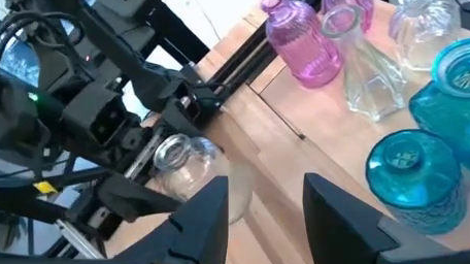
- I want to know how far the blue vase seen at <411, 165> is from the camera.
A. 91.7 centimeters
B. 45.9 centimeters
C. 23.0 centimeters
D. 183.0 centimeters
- C. 23.0 centimeters
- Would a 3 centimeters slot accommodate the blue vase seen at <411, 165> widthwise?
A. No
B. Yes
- A. No
